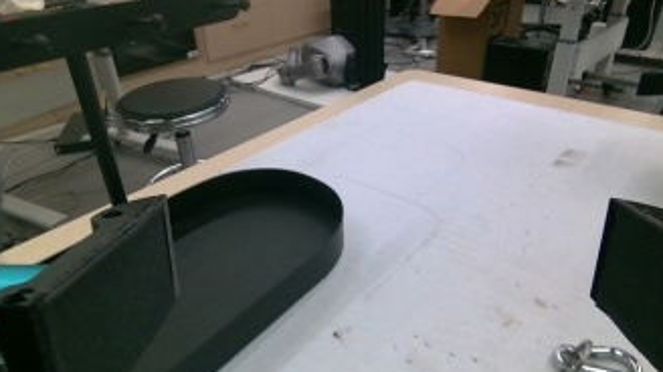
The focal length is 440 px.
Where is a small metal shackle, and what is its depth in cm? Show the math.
Position in the image: (597, 360)
Endpoints: (554, 356), (640, 365)
Size in pixels = sqrt((640 - 554)^2 + (365 - 356)^2) = 86 px
Physical size ≈ 5.0 cm
Distance = focal length * physical size / size in pixels = 440 * 5.0 / 86 = 25.6 cm
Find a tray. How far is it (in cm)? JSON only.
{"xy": [255, 241], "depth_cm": 37.7}
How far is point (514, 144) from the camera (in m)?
0.522
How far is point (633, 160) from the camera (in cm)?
48.2
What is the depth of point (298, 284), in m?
0.310
